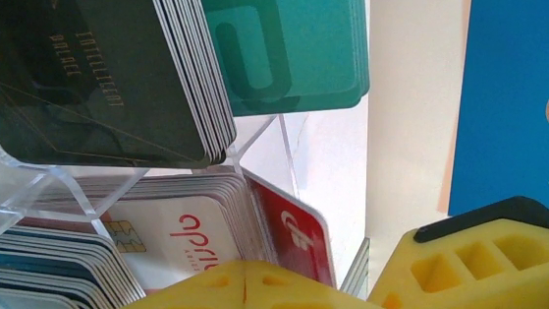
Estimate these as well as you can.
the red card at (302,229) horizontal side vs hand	right
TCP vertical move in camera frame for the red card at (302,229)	up
